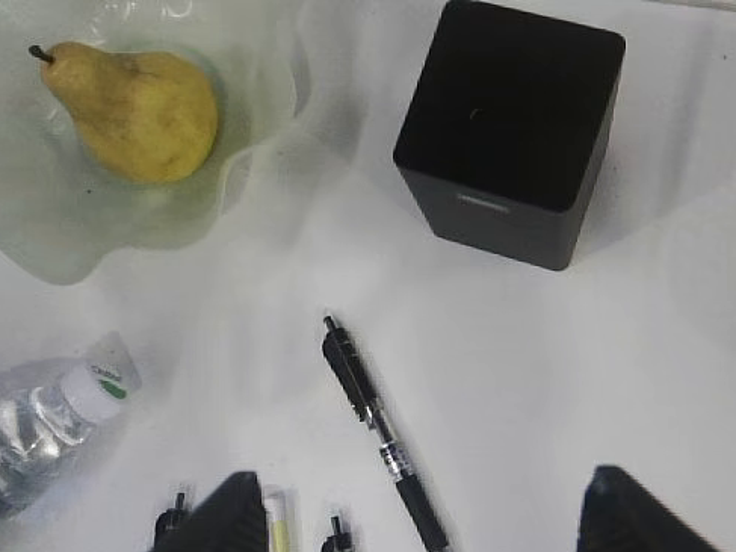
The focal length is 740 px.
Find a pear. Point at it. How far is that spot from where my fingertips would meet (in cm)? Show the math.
Where the fingertips would meet: pixel (417, 489), depth ≈ 12.1 cm
Pear: pixel (144, 114), depth ≈ 37.3 cm
Ahead = object depth - fingertip depth = 37.3 - 12.1 = 25.2 cm
Right of the fingertips ≈ -13.9 cm
Down from the fingertips ≈ -13.5 cm
Total distance = √(ahead² + right² + down²) = √(25.2² + (-13.9)² + (-13.5)²) = 31.8 cm
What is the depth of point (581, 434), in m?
0.37
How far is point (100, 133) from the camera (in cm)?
37.7
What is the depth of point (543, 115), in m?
0.29
